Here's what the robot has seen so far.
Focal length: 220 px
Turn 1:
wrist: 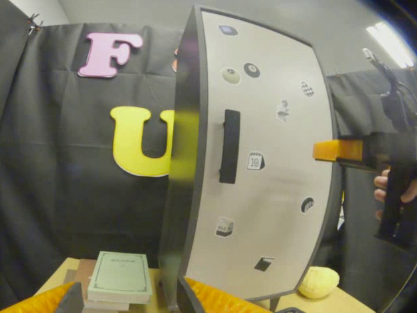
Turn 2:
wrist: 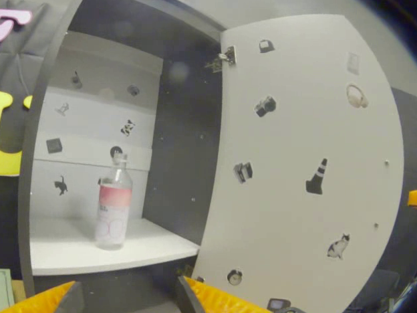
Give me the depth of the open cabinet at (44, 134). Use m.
0.419

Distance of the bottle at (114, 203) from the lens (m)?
0.355

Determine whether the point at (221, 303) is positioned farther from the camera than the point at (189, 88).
No.

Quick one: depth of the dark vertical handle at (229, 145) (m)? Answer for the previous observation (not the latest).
0.395

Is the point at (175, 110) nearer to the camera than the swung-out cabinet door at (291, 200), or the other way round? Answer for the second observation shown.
swung-out cabinet door at (291, 200)

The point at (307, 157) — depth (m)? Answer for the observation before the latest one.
0.499

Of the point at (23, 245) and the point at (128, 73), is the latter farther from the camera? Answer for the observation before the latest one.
Yes.

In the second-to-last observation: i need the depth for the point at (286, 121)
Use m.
0.484

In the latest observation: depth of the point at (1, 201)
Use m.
0.403

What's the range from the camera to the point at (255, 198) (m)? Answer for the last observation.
0.397

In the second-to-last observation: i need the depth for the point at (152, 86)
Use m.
0.917

